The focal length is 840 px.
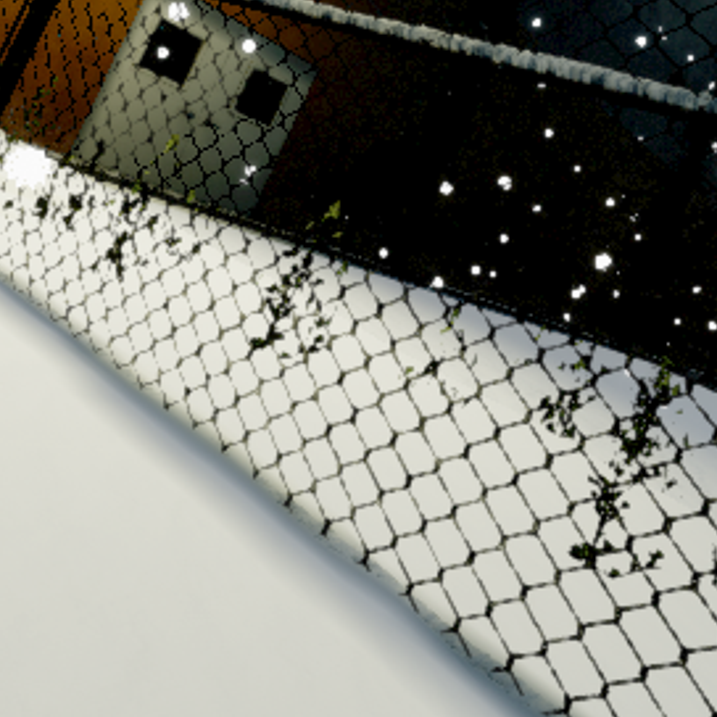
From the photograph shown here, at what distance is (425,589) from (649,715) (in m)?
0.61

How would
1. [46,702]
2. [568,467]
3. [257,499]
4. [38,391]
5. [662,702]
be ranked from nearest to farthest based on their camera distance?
[46,702]
[662,702]
[257,499]
[38,391]
[568,467]

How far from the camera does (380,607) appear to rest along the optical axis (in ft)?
6.96

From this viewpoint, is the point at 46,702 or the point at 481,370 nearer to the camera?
the point at 46,702

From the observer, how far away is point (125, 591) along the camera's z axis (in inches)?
71.4

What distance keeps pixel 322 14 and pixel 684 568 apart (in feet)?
8.26

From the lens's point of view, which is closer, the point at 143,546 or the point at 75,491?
the point at 143,546

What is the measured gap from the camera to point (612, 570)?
296 cm

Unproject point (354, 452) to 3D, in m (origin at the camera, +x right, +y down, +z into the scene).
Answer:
(0.02, 0.31, 3.23)

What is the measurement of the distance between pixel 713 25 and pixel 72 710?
2298 cm

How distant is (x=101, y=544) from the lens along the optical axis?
197 cm

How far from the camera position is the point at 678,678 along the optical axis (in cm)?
233

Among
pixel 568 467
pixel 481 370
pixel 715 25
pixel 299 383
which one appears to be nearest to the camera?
pixel 299 383

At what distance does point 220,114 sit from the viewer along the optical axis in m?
12.2

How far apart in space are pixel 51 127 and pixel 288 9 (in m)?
8.05

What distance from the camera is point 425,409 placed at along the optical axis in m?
4.36

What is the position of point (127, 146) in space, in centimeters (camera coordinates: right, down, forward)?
(-291, -285, 1154)

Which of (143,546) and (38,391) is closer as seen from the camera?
(143,546)

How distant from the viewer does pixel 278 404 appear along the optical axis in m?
3.47

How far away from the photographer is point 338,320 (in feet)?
20.5

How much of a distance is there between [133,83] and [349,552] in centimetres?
1012

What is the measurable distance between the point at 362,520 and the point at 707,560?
188 cm

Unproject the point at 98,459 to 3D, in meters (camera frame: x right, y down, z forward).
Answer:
(-0.61, 0.22, 2.38)
